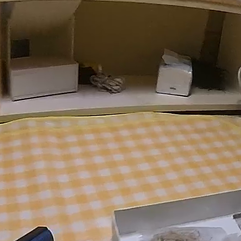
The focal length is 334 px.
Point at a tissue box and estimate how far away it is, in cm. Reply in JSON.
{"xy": [173, 76], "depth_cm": 86.3}
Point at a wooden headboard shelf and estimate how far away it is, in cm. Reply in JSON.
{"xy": [84, 94], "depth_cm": 82.1}
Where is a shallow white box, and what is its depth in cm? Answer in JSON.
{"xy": [200, 206], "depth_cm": 52.1}
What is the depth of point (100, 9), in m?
0.857
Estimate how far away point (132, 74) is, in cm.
99.3
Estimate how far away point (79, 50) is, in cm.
89.6
